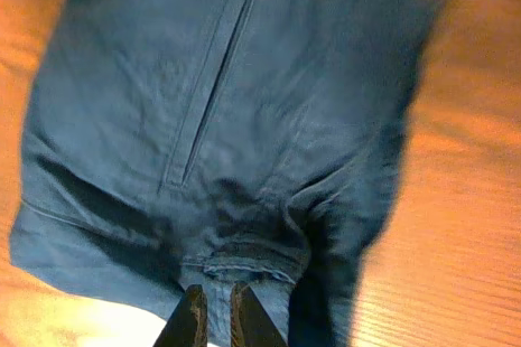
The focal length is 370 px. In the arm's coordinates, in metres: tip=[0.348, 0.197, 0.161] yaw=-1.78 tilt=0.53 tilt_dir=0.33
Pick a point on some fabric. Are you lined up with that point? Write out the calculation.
Fabric: at (224, 85)
Where the gripper would land: (286, 234)
Offset right in the picture ≈ -0.043 m
Offset up in the picture ≈ 0.105 m
Picture right, in the arm's axes = (cos(yaw), sin(yaw)) = (cos(-1.78), sin(-1.78)) = (-0.208, -0.978)
Picture up, in the arm's axes = (-sin(yaw), cos(yaw)) = (0.978, -0.208)
Move = offset right × picture right + offset up × picture up = -0.043 × (-0.208, -0.978) + 0.105 × (0.978, -0.208) = (0.112, 0.020) m
New position = tip + move = (0.348, 0.197) + (0.112, 0.020) = (0.460, 0.217) m
Length of the move = √(0.112² + 0.020²) = 0.114 m
Lined up (within 0.02 m)? 0.114 ≥ 0.02, so no
